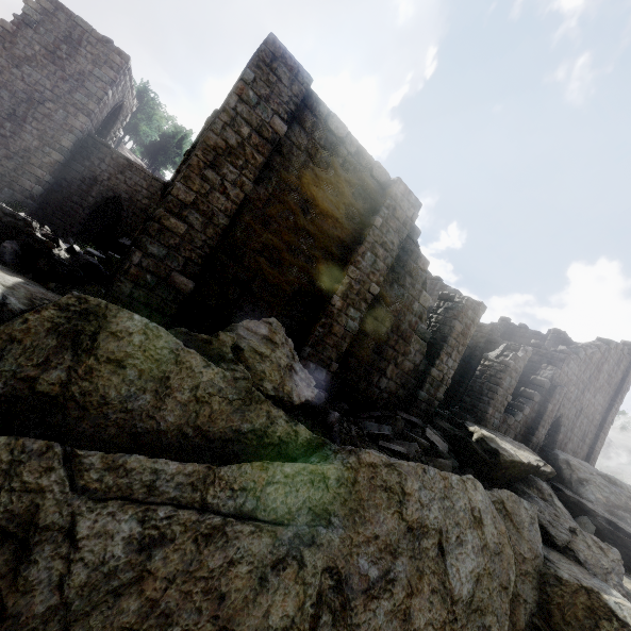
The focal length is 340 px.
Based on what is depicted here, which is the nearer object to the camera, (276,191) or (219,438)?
(219,438)

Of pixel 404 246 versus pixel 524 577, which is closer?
pixel 524 577

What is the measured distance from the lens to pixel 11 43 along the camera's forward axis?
17521 mm

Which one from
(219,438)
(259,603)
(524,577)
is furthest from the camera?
(524,577)

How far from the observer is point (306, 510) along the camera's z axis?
5.47m

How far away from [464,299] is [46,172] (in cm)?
2182

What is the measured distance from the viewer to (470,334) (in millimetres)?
13258

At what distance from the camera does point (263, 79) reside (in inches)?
308

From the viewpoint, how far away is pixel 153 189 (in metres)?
21.6

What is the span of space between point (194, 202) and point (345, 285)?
4.45 m

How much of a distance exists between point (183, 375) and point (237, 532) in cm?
258

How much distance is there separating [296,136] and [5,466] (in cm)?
840

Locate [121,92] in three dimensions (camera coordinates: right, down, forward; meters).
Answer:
(-11.59, -13.40, 21.08)

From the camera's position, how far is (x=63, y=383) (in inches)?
195

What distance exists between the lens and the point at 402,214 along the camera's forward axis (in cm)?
1038

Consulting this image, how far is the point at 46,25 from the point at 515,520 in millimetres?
28978

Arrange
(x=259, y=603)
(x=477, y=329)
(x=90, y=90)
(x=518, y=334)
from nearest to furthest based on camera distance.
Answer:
(x=259, y=603)
(x=90, y=90)
(x=477, y=329)
(x=518, y=334)

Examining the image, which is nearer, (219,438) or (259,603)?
(259,603)

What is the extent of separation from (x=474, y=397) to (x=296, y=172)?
12751mm

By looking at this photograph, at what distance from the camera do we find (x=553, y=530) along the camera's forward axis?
9.97 m

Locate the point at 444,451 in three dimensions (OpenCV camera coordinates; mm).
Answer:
(3844, 4058, 9945)

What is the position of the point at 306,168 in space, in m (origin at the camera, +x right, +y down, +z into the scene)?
(-0.21, -3.82, 8.97)

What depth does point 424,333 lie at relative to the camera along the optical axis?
1229cm
